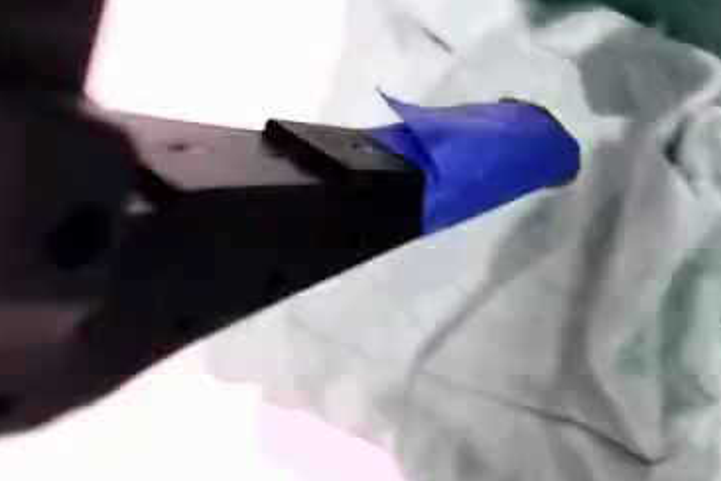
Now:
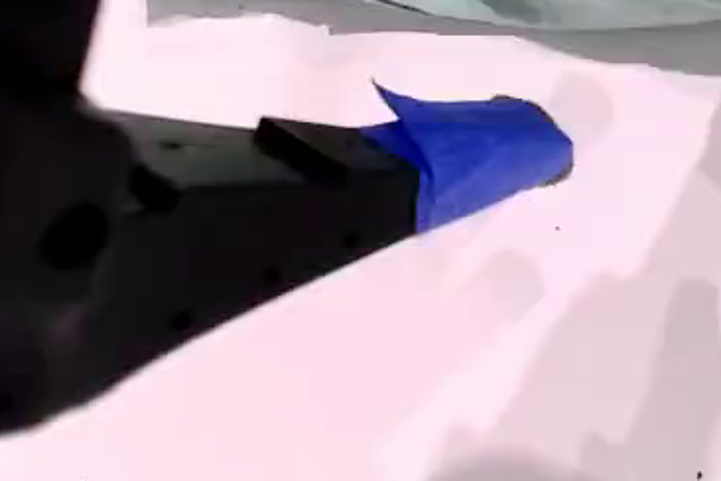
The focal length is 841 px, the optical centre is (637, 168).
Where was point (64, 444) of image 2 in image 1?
out of view
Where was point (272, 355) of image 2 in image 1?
out of view
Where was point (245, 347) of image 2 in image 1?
out of view
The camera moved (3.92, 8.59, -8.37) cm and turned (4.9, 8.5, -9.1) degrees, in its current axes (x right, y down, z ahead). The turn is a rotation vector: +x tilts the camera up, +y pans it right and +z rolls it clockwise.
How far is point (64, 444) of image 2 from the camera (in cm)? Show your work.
Match in image 1: out of view, so can't triangulate
Estimated depth ≈ 20.7 cm
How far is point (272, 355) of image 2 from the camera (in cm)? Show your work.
Match in image 1: out of view, so can't triangulate
Estimated depth ≈ 18.5 cm
